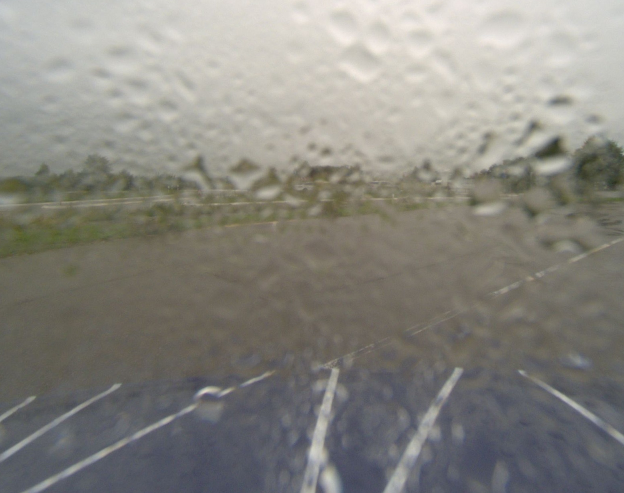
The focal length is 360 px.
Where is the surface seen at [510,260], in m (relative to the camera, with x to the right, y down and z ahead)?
(4.06, 0.27, 7.30)

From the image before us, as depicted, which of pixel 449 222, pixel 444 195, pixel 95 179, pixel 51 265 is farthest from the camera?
pixel 95 179

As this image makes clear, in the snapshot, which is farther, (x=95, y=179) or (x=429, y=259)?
(x=95, y=179)

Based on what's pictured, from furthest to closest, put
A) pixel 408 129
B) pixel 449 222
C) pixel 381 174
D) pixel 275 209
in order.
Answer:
pixel 381 174 > pixel 408 129 > pixel 275 209 > pixel 449 222

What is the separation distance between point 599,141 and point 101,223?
37242 millimetres

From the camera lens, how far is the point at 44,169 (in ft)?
182

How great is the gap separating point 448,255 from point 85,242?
837cm

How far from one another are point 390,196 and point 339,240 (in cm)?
3371

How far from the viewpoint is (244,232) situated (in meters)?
10.9

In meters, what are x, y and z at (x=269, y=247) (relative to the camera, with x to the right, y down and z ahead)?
(-0.96, -0.01, 8.77)

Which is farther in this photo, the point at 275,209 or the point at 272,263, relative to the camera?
the point at 275,209

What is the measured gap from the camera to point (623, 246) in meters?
8.26

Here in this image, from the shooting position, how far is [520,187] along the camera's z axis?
58270 mm

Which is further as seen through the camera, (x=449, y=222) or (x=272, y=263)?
(x=449, y=222)

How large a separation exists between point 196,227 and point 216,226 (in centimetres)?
58

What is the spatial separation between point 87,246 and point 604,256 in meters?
11.2

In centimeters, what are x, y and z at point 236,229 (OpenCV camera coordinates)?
(-225, -55, 1145)

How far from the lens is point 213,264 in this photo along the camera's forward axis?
7221mm

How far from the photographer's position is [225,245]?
9.07 meters

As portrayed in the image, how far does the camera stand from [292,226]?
12.1m

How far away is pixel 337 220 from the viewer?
1368 cm

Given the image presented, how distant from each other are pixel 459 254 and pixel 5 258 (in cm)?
911

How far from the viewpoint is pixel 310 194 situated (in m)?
43.5
